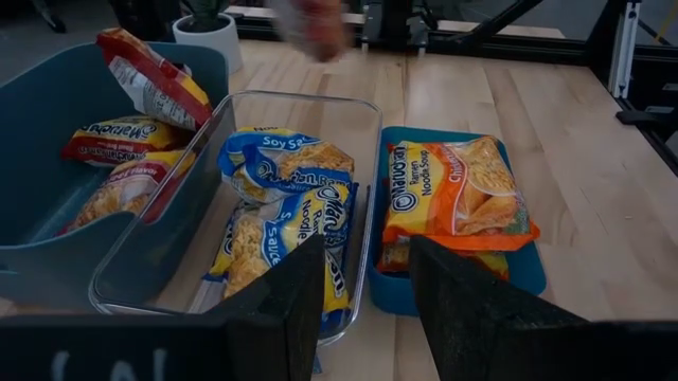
the large teal bin at (x=65, y=95) in-plane end effector correction (millimeters): left by 306 / up by 31
fingertip-to-yellow-and-blue Maruchan packet at (x=271, y=229) distance (millimeters): 150
the orange-and-yellow packet at (x=458, y=202) lateral offset from jaws (millimeters): right by 84
approach-axis distance from the jaw tips to the orange-and-yellow packet at (x=458, y=202) (millimeters): 163
